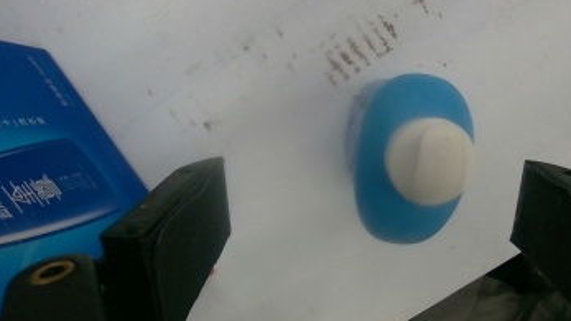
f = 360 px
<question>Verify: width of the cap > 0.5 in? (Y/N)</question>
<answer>Y.</answer>
